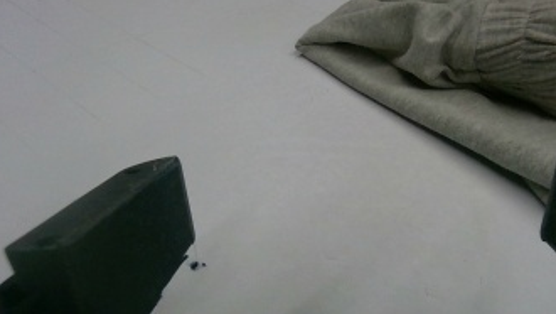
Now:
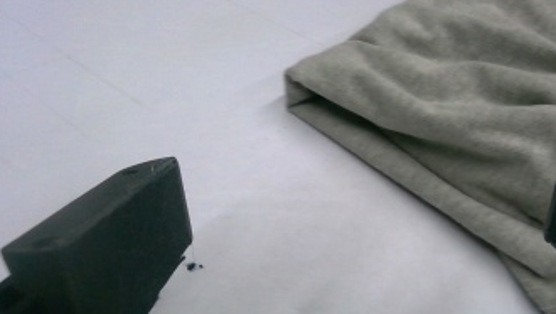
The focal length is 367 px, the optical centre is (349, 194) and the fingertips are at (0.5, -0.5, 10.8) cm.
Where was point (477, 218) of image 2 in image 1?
[508, 153]
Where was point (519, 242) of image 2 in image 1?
[548, 170]
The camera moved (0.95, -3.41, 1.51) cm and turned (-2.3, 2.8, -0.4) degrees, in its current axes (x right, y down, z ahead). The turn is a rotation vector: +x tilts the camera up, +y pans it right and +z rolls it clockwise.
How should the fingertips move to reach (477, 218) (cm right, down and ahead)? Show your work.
Same point in image 1: (508, 153)
Lens distortion: small
Without the rotation = (508, 153) rotated by (2.3, -2.8, 0.4) degrees = (488, 140)
Disparity in y = 140 - 218 = -78 px
Pixels from centre = 140 - 194 = -54 px
Depth = (focal length × move down - pixels from centre × move ahead) / disparity = (367 × (-3.41) - (-54) × 1.51) / (-78) = (-1251.47 - (-81.54)) / (-78) = -1169.93 / (-78) = 15.0 cm
Right of the camera = (x - centre x) × depth / focal length = (477 - 349) × 15.0 / 367 = 5.2 cm
Down from the camera = (y - centre y) × depth / focal length = (218 - 194) × 15.0 / 367 = 1.0 cm
Offset = (right, down, depth) - fingertips = (5.2, 1.0, 15.0) - (0.5, -0.5, 10.8) = (4.7, 1.5, 4.2) cm
If I closed now, would that point be between the fingertips? no
